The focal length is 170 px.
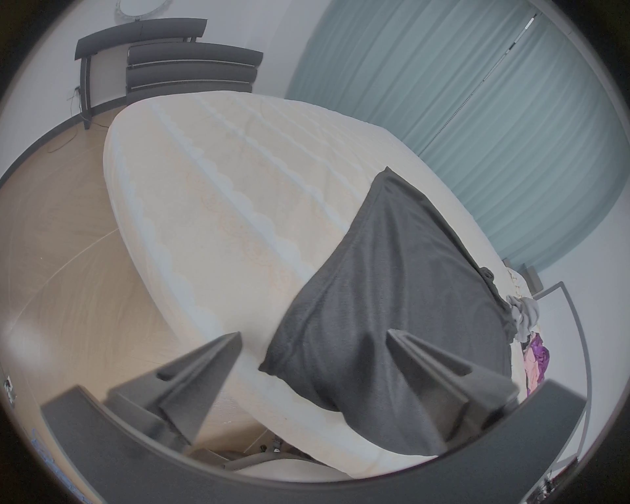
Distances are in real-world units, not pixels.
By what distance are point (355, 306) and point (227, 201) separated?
0.446 feet

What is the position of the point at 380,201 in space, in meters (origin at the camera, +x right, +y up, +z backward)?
(0.097, 0.075, -0.236)

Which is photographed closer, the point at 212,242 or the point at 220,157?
the point at 212,242

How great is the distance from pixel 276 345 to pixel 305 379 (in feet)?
0.09

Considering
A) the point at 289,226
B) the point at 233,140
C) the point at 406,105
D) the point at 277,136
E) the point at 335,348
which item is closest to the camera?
the point at 335,348

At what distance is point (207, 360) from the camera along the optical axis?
0.194 ft

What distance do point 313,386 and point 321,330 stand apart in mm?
36

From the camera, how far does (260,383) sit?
3.28 inches

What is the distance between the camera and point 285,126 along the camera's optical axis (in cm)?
26.2

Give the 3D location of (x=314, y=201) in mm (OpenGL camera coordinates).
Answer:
(0, 55, -179)

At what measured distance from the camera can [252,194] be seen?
0.481 ft

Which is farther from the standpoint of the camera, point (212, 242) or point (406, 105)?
point (406, 105)

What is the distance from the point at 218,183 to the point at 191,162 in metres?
0.04

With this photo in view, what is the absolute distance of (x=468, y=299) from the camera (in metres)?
0.23

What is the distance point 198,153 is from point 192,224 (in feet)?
0.32

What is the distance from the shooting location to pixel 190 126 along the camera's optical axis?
159 millimetres

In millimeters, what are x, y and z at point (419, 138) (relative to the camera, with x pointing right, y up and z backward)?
(892, 964, -1141)

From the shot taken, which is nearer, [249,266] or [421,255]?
[249,266]

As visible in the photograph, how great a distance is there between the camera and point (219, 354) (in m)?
0.07

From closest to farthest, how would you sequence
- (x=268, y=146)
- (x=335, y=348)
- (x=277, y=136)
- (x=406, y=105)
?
(x=335, y=348), (x=268, y=146), (x=277, y=136), (x=406, y=105)

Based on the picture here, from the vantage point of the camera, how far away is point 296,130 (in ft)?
0.89

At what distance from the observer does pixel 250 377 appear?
0.08 metres

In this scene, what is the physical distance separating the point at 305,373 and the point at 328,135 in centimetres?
40.8
